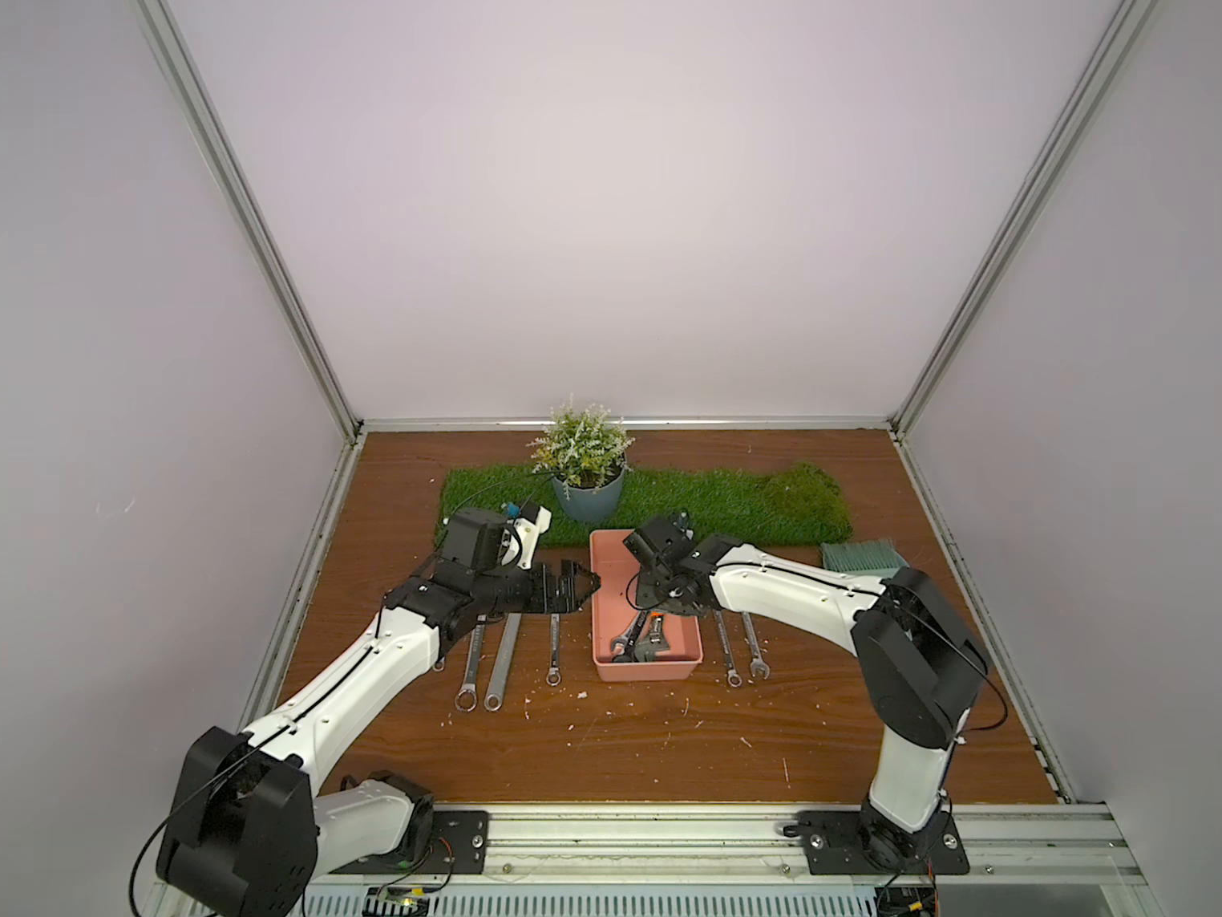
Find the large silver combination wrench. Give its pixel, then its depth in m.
(494, 699), 0.865 m
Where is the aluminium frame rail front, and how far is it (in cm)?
(633, 848), 75.5 cm
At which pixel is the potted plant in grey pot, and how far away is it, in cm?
(584, 448), 94.9 cm
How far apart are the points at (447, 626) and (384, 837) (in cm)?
23.7
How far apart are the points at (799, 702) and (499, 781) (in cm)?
45.0
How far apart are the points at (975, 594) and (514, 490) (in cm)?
85.2
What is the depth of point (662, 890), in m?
0.722
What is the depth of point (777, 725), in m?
0.845
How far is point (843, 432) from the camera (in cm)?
125.1
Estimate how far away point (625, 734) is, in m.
0.838
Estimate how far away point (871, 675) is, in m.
0.495
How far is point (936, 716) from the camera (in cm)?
47.3
